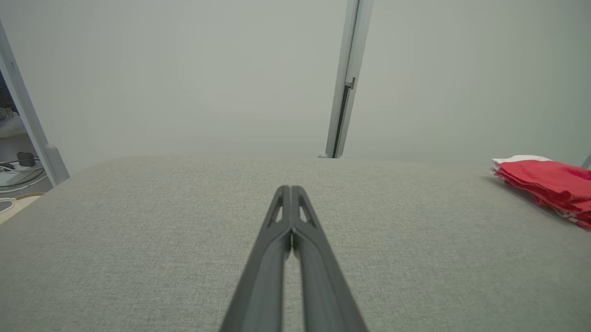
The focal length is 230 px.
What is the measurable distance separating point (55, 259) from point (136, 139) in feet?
2.145

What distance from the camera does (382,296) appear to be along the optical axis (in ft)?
0.679

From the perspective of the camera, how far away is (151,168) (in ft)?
1.303

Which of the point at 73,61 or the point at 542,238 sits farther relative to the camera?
the point at 73,61

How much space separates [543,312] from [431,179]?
24.9cm

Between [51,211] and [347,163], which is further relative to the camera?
[347,163]

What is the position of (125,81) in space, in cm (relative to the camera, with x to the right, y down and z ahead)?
(-51.7, -29.0, 66.6)

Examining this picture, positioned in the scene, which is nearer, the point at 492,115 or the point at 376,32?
the point at 376,32

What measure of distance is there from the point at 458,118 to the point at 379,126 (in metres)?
0.274

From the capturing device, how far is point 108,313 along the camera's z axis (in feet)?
0.590

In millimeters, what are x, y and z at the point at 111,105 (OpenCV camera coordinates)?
(-589, -228, 699)

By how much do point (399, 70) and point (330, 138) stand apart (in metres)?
0.294

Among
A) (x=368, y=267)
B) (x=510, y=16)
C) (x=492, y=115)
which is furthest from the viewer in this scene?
(x=492, y=115)

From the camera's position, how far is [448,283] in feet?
0.724

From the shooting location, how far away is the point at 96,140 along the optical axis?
29.70 inches

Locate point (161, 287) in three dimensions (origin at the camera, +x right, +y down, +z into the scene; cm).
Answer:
(-12.2, 10.1, 20.2)

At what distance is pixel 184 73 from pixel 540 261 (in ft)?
2.797

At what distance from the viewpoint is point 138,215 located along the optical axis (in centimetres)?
28.2

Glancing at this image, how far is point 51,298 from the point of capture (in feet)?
0.610

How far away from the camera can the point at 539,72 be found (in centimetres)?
68.7

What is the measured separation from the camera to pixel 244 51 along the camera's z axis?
648 mm

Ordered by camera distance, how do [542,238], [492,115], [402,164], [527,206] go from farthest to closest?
[492,115] → [402,164] → [527,206] → [542,238]

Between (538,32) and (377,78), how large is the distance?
0.502m
